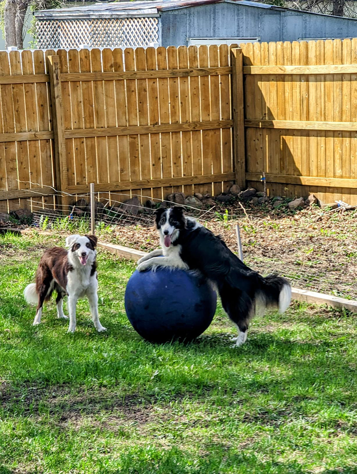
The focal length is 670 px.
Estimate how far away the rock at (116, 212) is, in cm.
1236.7
